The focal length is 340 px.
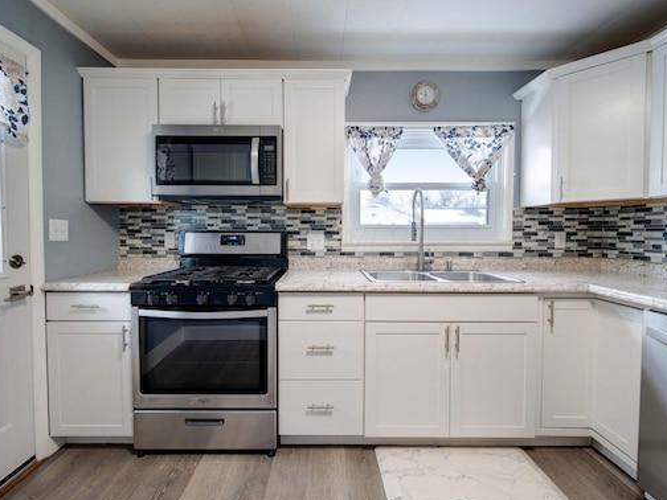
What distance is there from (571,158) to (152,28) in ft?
8.36

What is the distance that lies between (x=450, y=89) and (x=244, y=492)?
8.62ft

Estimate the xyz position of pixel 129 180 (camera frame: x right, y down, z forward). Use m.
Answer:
(-1.23, -0.42, 1.97)

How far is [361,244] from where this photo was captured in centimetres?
235

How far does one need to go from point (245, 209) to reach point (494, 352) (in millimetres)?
1710

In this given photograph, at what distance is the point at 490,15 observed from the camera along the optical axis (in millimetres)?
1810

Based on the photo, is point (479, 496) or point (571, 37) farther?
point (571, 37)

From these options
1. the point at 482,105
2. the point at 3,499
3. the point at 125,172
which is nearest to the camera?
the point at 3,499

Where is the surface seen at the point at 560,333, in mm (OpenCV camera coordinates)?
(1167, 429, 1800)

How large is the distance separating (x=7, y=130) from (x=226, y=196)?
39.1 inches

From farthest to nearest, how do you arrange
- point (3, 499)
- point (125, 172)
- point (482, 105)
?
point (482, 105)
point (125, 172)
point (3, 499)

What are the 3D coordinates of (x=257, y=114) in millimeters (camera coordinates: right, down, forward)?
(-457, -810, 1964)

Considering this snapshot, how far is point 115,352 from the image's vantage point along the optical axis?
1.71m

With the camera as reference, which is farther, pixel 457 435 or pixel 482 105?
pixel 482 105

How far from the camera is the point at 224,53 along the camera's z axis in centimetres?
216

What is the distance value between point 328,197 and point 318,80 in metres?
0.69

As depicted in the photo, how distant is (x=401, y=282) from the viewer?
180 cm

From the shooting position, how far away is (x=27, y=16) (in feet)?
5.10

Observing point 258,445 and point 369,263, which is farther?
point 369,263

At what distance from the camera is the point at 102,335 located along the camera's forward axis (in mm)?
1703

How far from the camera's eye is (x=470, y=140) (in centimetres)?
231

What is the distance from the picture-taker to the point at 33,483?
1551mm

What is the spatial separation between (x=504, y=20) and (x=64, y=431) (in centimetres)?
322
